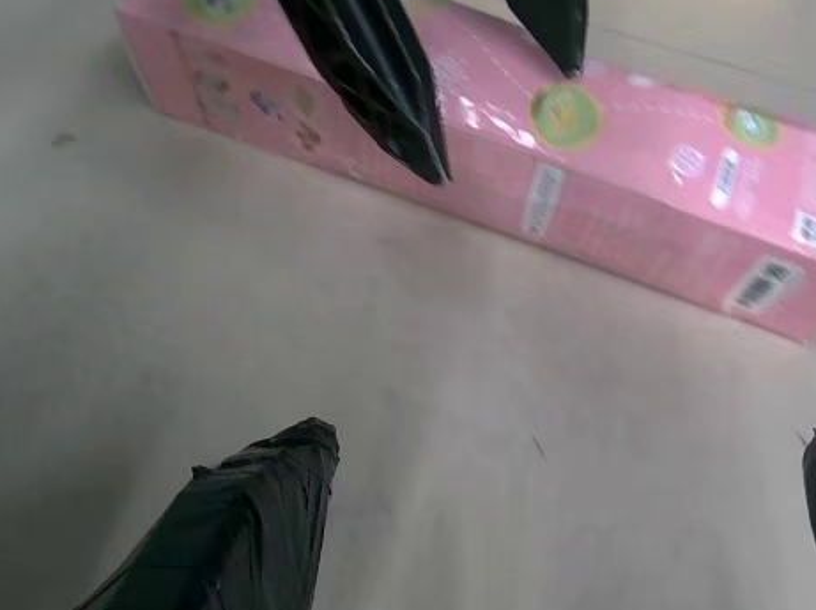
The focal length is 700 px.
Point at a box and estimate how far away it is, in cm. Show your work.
Position in the image: (646, 202)
Edge pixels: (472, 221), (536, 45)
Size in pixels = sqrt((536 - 472)^2 + (221 - 45)^2) = 187 px
True size ≈ 5.6 cm
Distance = focal length * true size / size in pixels = 700 * 5.6 / 187 = 21.0 cm
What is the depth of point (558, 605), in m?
0.17
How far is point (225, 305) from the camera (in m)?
0.20
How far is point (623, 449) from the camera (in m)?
0.20
